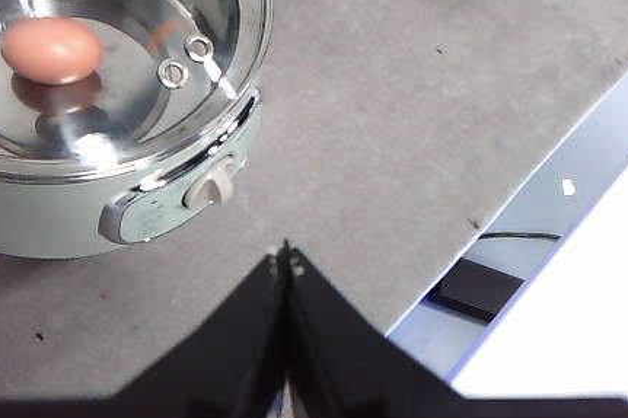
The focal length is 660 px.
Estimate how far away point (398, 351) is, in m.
0.090
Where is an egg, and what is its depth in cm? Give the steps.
Pixel: (51, 50)
Edges: (2, 50), (101, 50)
Size in pixels = 101 - 2 = 99 px
True size: about 5.1 cm
Depth = focal length * true size / size in pixels = 660 * 5.1 / 99 = 34.0 cm
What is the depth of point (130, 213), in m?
0.363
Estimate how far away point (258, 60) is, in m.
0.376
